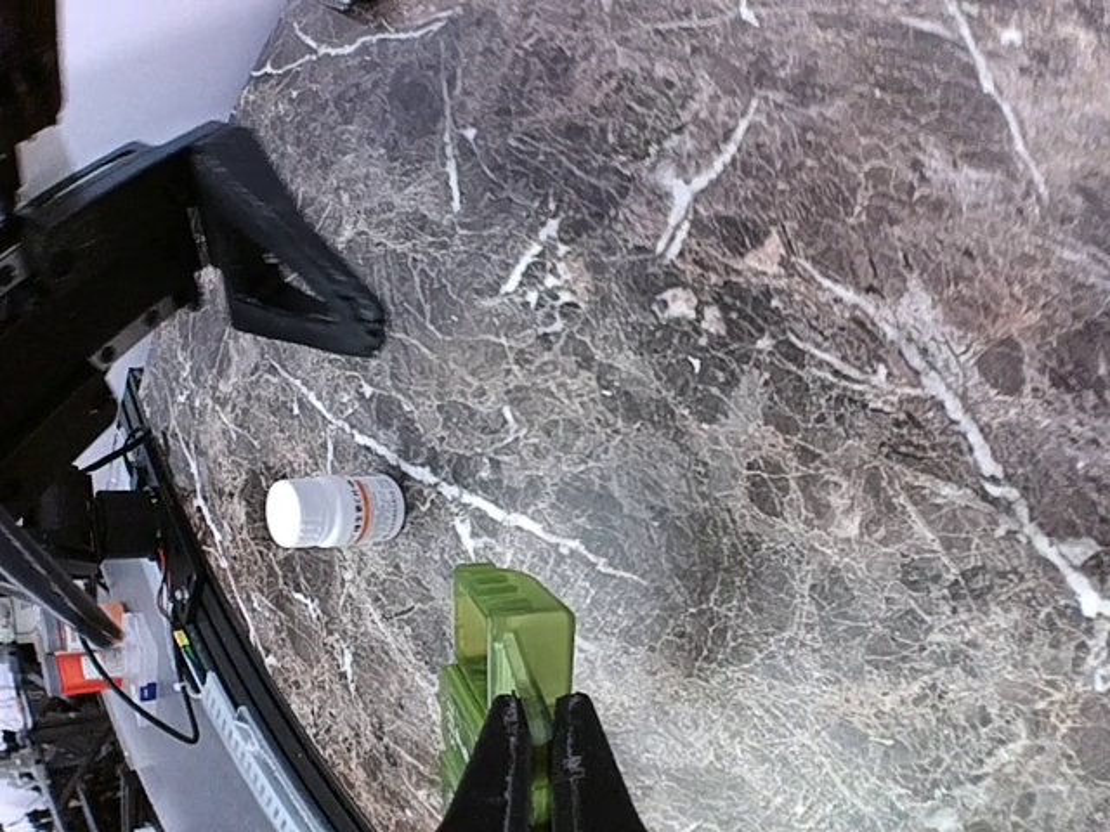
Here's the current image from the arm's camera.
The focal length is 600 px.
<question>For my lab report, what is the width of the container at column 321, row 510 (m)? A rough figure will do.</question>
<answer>0.03</answer>
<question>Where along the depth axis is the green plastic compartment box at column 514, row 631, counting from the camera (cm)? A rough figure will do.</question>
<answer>10</answer>
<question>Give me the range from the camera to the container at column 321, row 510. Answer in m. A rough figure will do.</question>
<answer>0.24</answer>
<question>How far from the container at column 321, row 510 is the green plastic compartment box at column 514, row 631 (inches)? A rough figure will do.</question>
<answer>6</answer>
